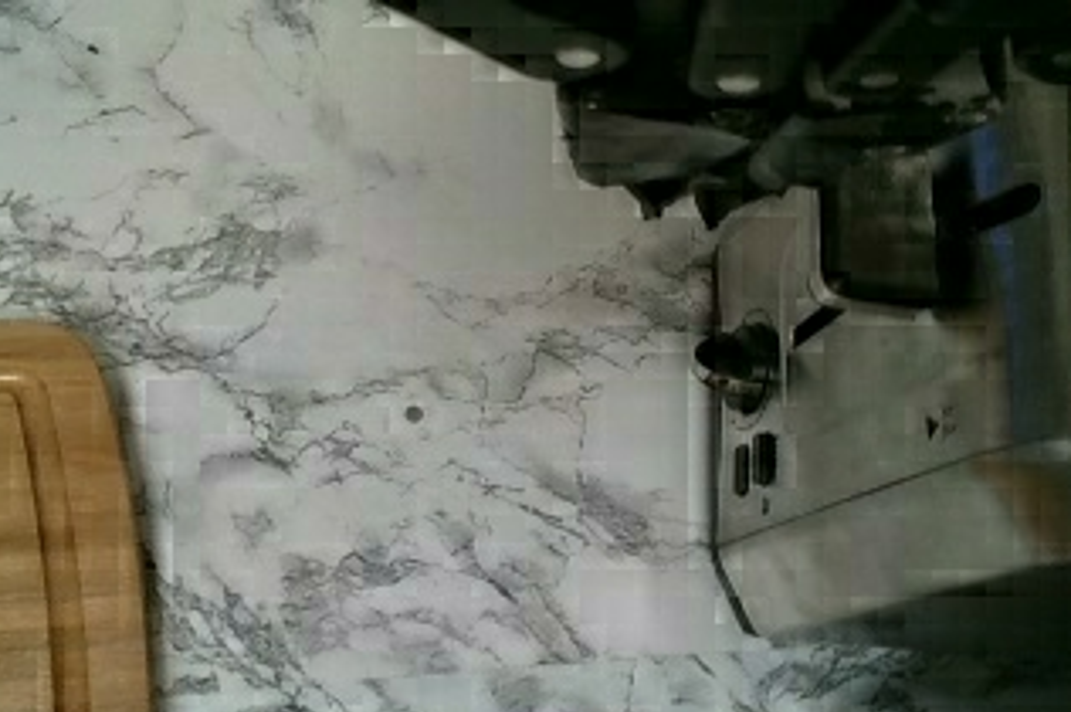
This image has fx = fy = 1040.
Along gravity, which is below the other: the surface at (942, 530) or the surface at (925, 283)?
surface at (942, 530)
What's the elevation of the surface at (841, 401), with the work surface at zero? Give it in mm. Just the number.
105
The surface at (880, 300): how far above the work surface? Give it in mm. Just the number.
151
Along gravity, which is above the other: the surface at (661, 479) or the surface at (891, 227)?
surface at (891, 227)
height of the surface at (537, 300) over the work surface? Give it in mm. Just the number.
0
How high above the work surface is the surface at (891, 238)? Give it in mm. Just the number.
154
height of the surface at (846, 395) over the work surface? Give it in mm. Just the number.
109
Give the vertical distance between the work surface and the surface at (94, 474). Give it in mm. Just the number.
19
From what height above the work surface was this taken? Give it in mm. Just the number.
345
